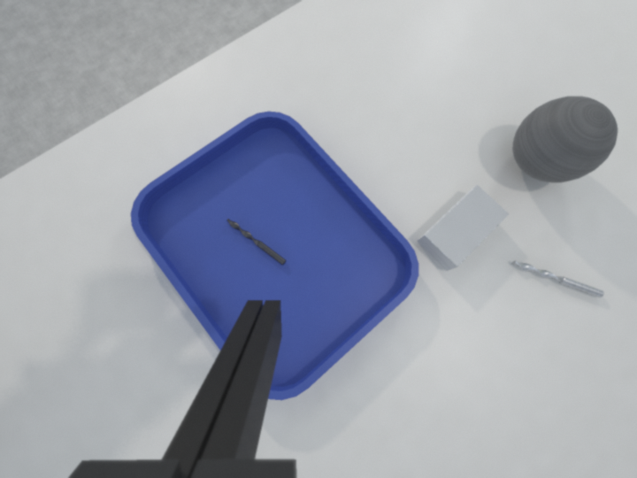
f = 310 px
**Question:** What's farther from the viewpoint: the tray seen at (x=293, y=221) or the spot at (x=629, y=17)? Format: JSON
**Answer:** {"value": "spot at (x=629, y=17)"}

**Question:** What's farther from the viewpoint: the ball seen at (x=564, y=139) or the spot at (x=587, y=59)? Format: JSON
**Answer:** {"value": "spot at (x=587, y=59)"}

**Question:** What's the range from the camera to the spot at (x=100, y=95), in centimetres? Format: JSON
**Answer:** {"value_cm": 127.2}

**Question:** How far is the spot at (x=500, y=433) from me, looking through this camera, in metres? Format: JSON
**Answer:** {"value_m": 0.216}

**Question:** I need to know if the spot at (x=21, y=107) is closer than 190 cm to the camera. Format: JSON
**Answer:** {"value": true}

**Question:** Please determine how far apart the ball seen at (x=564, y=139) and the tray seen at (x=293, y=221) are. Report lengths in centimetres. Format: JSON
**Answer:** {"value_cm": 20.1}

